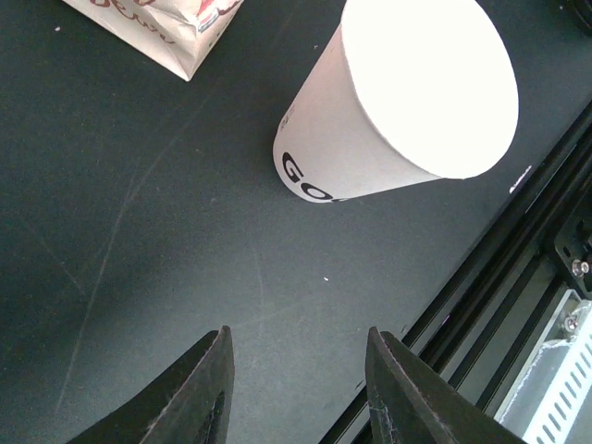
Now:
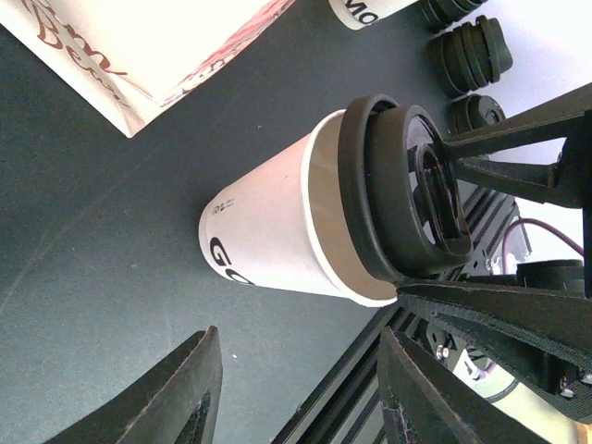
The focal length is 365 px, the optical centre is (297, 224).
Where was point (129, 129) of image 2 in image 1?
[185, 72]
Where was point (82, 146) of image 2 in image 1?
[149, 96]
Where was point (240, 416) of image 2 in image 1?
[340, 337]
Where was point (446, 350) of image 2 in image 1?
[585, 264]
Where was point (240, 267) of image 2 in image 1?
[309, 180]
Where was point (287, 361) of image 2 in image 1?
[384, 282]
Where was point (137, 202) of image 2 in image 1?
[206, 139]
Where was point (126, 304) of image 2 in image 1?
[212, 235]
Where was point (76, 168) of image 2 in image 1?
[147, 117]
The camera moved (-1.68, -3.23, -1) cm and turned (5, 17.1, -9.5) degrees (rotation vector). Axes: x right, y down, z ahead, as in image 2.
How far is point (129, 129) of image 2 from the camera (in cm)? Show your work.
Same point in image 1: (185, 72)
Lens distortion: small
Without the rotation = (185, 72) rotated by (-5, -17.1, 9.5) degrees = (86, 63)
Disparity in y = 63 - 129 = -66 px
Pixels from centre = 63 - 224 = -161 px
Depth = (focal length * move down - pixels from centre * move ahead) / disparity = (365 * (-3.23) - (-161) * (-1)) / (-66) = (-1178.95 - 161) / (-66) = -1339.95 / (-66) = 20.3 cm
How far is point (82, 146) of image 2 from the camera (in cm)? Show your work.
Same point in image 1: (149, 96)
Lens distortion: small
Without the rotation = (149, 96) rotated by (-5, -17.1, 9.5) degrees = (35, 76)
Disparity in y = 76 - 146 = -70 px
Pixels from centre = 76 - 224 = -148 px
Depth = (focal length * move down - pixels from centre * move ahead) / disparity = (365 * (-3.23) - (-148) * (-1)) / (-70) = (-1178.95 - 148) / (-70) = -1326.95 / (-70) = 19.0 cm
